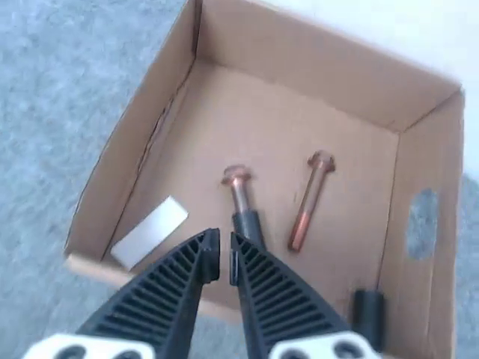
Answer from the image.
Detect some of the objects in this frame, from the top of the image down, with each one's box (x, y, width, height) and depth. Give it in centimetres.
- cardboard box: [65, 0, 398, 359], 26.5 cm
- copper bolt: [288, 150, 47, 102], 24.0 cm
- copper bolt: [222, 165, 29, 48], 23.0 cm
- white rectangular block: [111, 196, 77, 74], 21.7 cm
- black cylinder: [232, 209, 33, 39], 21.6 cm
- black cylinder: [352, 289, 34, 64], 21.4 cm

